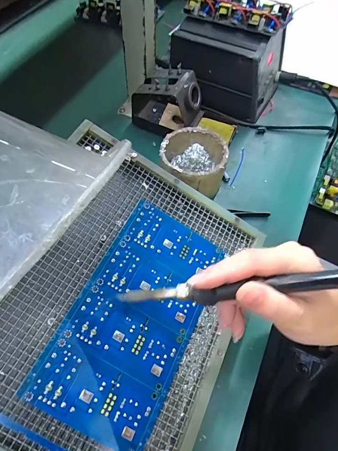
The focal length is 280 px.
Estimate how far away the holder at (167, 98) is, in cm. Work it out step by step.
Edge pixels: (131, 102), (201, 102)
True size ≈ 11.1 cm
Size in pixels = 201 − 131 = 70 px
Distance = focal length × true size ÷ size in pixels = 280 × 11.1 ÷ 70 = 44.4 cm
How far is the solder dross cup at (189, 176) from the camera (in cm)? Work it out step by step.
Edge pixels: (165, 136), (224, 174)
True size ≈ 9.6 cm
Size in pixels = √((224 − 165)² + (174 − 136)²) = 70 px
Distance = focal length × true size ÷ size in pixels = 280 × 9.6 ÷ 70 = 38.4 cm
